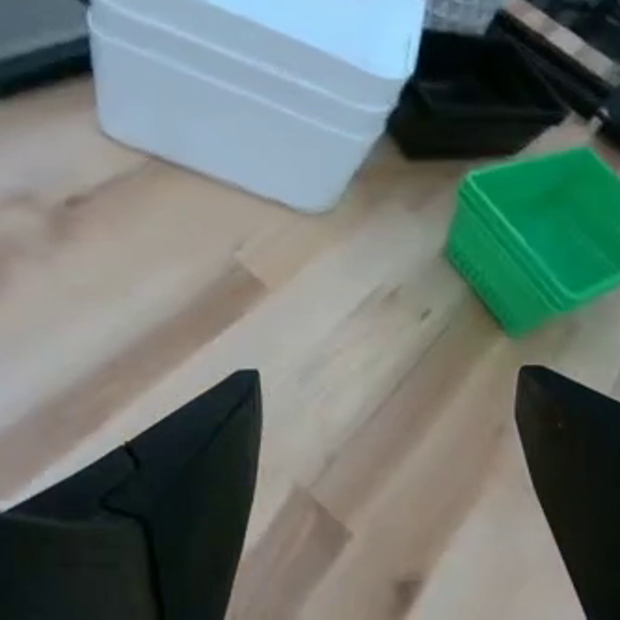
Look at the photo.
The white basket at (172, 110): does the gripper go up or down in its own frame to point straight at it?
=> It's up in the gripper's frame.
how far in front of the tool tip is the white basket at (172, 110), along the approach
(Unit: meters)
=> Still 0.306 meters.
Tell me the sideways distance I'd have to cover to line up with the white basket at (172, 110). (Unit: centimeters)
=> Best guess: 11.5 centimeters left.
